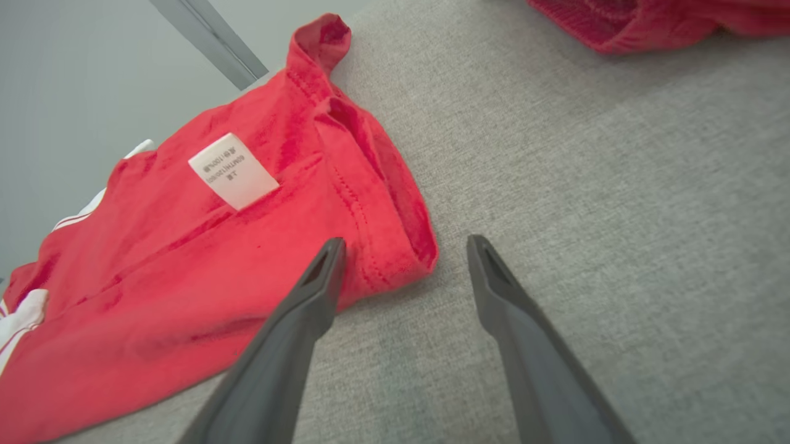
Operator: Check whether the width of the white label is under 2 centimeters.
Robot: no
